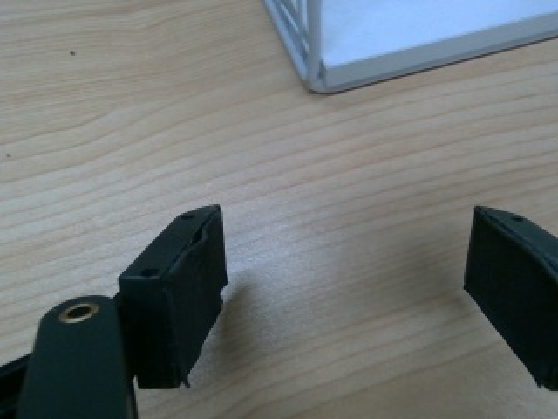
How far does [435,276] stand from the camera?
0.11 meters

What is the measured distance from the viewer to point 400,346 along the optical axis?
0.10 meters

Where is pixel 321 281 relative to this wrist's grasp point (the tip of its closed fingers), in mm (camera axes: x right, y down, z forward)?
(-6, 14, -2)

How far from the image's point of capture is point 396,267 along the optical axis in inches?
4.35

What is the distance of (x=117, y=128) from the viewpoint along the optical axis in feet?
0.48

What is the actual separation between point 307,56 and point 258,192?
0.170ft

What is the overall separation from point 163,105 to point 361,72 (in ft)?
0.25

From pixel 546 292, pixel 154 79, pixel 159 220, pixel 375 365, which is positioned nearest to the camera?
pixel 546 292

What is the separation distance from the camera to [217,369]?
0.10m

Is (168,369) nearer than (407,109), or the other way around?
(168,369)

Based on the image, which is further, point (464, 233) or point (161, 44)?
point (161, 44)

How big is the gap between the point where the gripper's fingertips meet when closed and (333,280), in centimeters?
1.4

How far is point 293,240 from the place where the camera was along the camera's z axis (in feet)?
0.39

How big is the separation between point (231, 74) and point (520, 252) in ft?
0.42

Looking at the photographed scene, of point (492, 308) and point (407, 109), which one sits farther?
point (407, 109)

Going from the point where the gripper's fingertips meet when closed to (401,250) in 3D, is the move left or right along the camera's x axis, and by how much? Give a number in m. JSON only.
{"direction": "right", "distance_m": 0.019}

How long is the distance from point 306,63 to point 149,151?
0.07 meters

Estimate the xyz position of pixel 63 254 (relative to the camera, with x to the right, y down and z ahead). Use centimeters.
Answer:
(-6.7, 1.4, 12.3)

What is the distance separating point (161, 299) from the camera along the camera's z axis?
0.214 feet

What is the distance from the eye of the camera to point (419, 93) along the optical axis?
14.4 cm

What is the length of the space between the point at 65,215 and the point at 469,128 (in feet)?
0.47

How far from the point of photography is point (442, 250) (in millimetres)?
112

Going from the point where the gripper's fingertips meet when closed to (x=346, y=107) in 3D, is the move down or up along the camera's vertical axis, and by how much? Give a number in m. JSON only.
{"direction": "up", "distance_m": 0.047}

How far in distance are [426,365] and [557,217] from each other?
65 millimetres

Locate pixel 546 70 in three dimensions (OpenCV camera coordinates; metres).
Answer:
(0.108, -0.056, 0.144)

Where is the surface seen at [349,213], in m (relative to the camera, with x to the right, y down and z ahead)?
(0.023, 0.001, 0.121)

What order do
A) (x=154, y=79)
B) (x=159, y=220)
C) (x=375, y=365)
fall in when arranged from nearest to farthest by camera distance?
1. (x=375, y=365)
2. (x=159, y=220)
3. (x=154, y=79)
